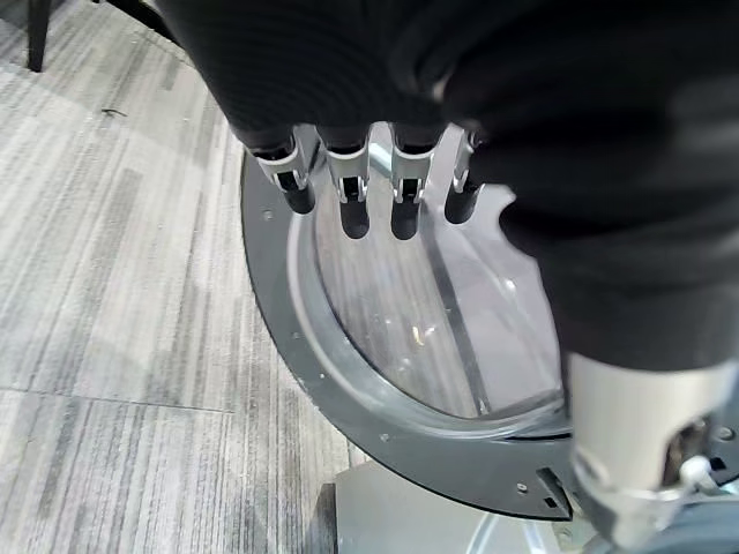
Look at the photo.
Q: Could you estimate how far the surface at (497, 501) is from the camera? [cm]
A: 28.5 cm
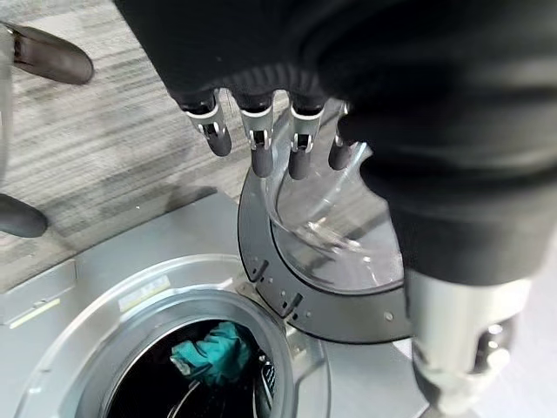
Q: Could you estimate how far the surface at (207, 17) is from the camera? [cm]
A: 6.1 cm
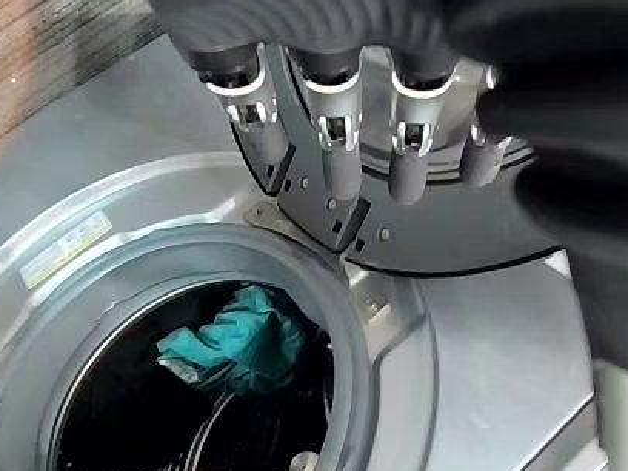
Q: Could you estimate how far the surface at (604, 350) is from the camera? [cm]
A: 5.8 cm
